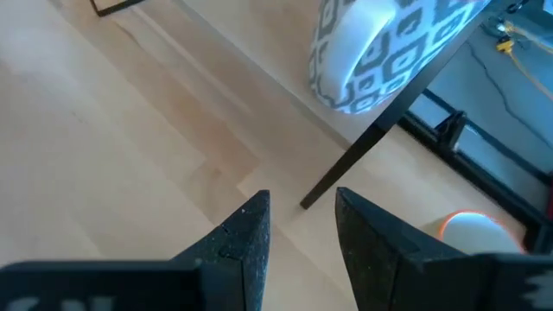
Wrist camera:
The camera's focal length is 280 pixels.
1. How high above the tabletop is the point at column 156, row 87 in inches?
It's 0 inches up.
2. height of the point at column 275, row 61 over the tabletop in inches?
Its height is 6 inches.
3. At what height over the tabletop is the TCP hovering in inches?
The tips are 8 inches up.
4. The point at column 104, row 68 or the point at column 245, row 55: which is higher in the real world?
The point at column 245, row 55 is higher.
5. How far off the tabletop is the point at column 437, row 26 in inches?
It's 9 inches up.
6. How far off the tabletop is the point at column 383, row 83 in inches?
It's 8 inches up.
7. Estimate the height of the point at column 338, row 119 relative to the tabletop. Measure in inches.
Its height is 6 inches.
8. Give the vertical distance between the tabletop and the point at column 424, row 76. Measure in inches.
It's 8 inches up.
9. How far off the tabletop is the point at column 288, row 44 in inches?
It's 6 inches up.
